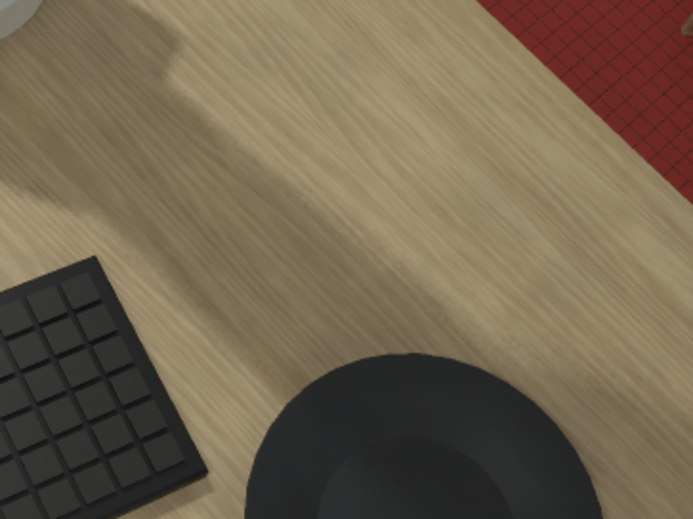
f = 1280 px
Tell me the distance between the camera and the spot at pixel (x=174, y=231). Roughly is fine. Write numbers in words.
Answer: Twenty-seven inches.
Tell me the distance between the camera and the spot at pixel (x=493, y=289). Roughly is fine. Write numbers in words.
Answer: Twenty-nine inches.
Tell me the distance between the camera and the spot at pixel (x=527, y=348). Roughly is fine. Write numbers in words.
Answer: Twenty-eight inches.
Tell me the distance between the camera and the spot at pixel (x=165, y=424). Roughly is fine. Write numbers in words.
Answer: Twenty-five inches.
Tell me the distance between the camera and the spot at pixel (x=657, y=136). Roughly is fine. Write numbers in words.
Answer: Seventy-four inches.
